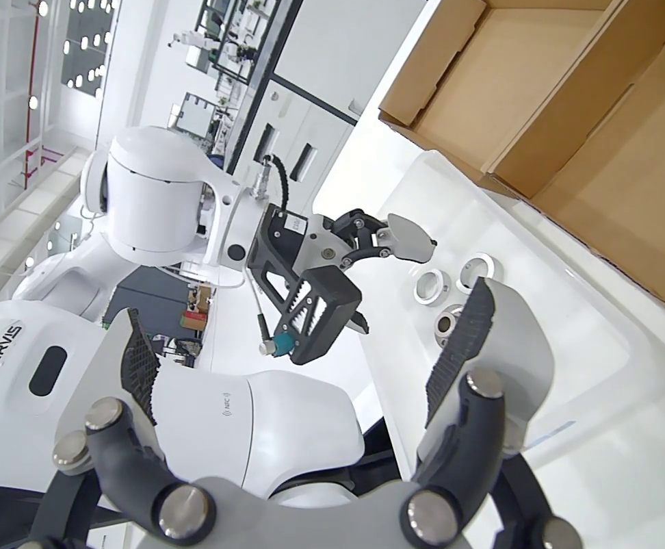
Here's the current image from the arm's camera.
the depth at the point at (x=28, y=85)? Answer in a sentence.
The point at (x=28, y=85) lies at roughly 4.90 m from the camera.
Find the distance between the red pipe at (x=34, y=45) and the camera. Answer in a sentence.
In this image, the depth of the red pipe at (x=34, y=45) is roughly 4.67 m.
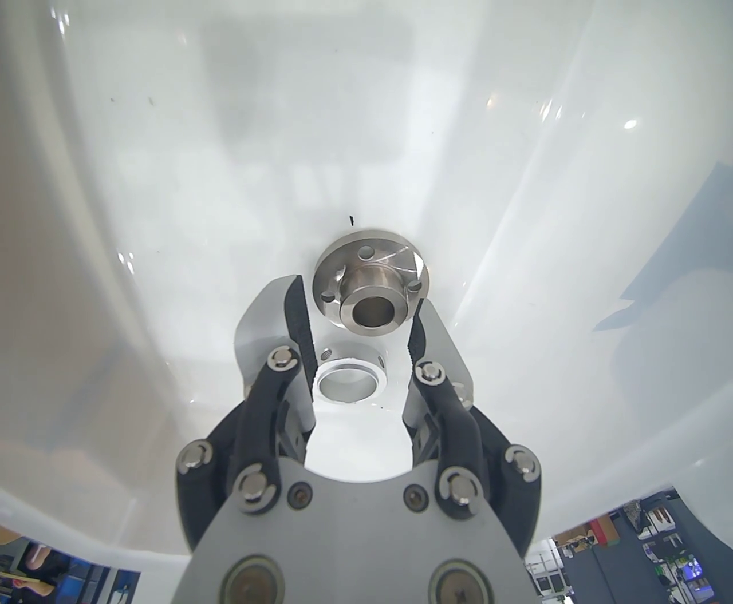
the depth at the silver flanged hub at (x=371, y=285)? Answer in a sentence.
The silver flanged hub at (x=371, y=285) lies at roughly 0.12 m from the camera.
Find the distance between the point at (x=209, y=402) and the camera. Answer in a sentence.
In this image, the depth of the point at (x=209, y=402) is roughly 0.20 m.
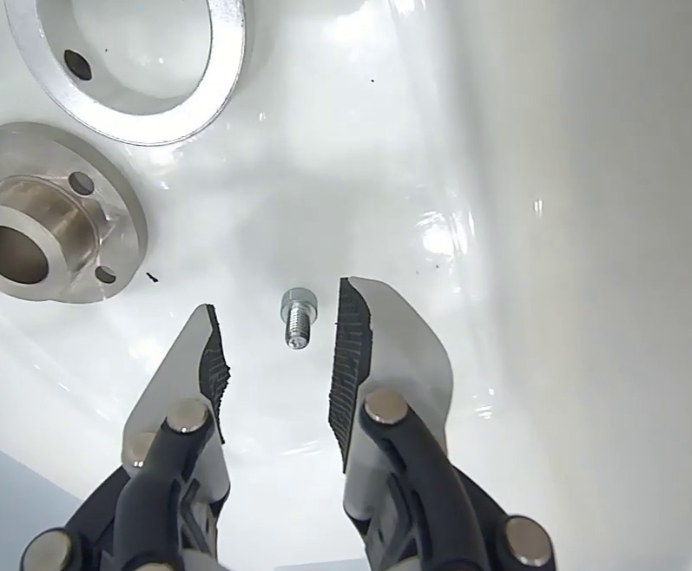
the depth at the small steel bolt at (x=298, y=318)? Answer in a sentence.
The small steel bolt at (x=298, y=318) lies at roughly 0.14 m from the camera.
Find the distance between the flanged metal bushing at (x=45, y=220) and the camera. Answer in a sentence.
In this image, the depth of the flanged metal bushing at (x=45, y=220) is roughly 0.10 m.
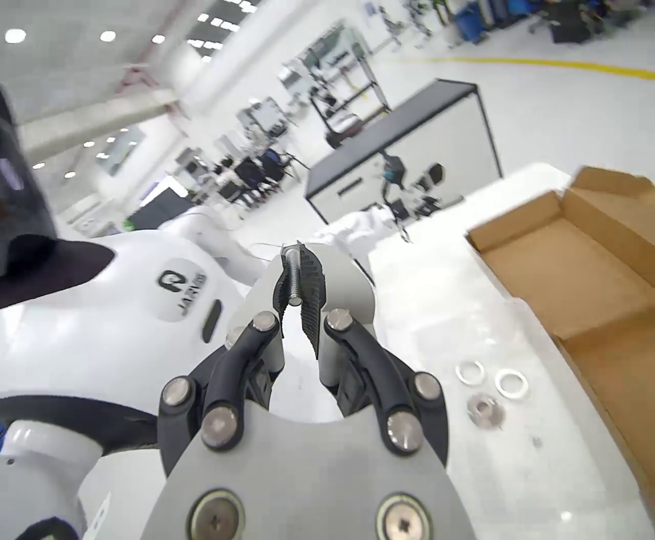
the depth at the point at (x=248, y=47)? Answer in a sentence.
The point at (x=248, y=47) lies at roughly 5.23 m from the camera.
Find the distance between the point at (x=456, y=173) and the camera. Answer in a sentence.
In this image, the depth of the point at (x=456, y=173) is roughly 1.00 m.
